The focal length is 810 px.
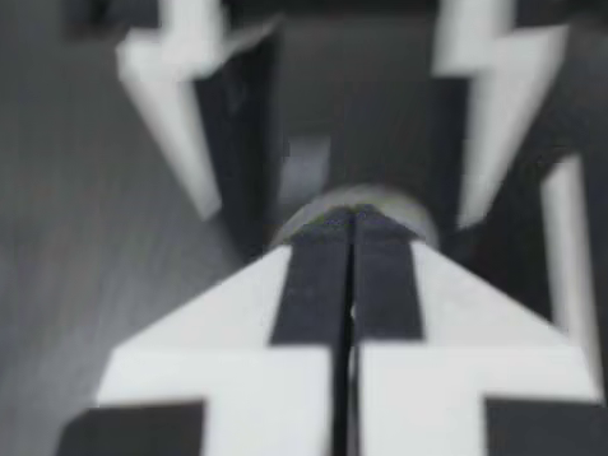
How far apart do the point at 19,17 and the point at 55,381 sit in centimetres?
21.1

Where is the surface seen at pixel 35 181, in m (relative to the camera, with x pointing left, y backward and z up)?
(0.123, -0.377, 0.021)

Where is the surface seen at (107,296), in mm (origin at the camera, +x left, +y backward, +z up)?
(81, -338, -28)

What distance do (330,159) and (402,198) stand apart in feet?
0.121

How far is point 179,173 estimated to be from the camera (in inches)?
14.15

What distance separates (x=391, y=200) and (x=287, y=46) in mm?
100

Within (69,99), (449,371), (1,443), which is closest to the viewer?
(449,371)

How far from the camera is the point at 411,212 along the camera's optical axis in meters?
0.323

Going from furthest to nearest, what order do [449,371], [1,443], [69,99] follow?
[69,99] > [1,443] > [449,371]

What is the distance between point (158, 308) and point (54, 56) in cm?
16.1

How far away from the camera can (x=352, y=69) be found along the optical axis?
0.364m

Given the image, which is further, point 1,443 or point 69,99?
point 69,99

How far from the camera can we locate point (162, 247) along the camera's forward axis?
1.124ft

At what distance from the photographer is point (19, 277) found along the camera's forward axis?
0.353 metres

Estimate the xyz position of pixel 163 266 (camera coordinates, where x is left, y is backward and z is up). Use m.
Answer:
(0.058, -0.338, -0.016)

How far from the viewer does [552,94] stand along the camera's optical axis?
0.333m

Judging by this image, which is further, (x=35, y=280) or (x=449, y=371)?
(x=35, y=280)

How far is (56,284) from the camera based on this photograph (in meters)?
0.346

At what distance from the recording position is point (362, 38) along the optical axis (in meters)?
0.371

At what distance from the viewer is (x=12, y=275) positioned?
0.354 m

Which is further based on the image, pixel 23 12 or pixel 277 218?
pixel 23 12

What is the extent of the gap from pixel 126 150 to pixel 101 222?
1.45 inches

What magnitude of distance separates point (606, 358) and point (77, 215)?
8.93 inches
